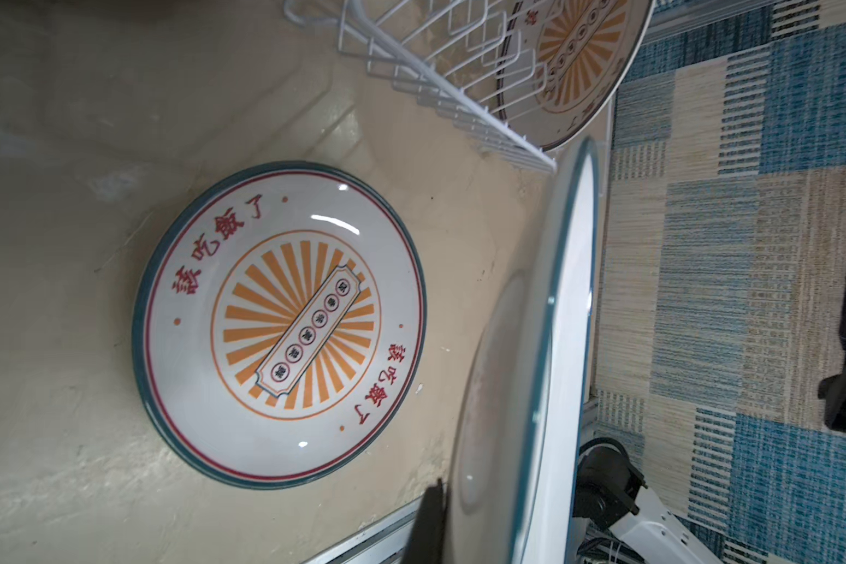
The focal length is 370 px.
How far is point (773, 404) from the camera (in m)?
0.63
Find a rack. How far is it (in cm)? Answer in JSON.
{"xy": [445, 49], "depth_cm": 35.8}
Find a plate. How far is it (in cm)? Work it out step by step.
Position in the image: (278, 330)
Opposite edges: (274, 163), (284, 486)
Span in the image = sqrt((284 - 274)^2 + (486 - 163)^2) = 323 px
Actual span ≈ 19.8 cm
Depth = focal length * actual span / span in the image = 370 * 19.8 / 323 = 22.7 cm
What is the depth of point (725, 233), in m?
0.68
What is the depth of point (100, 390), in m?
0.19
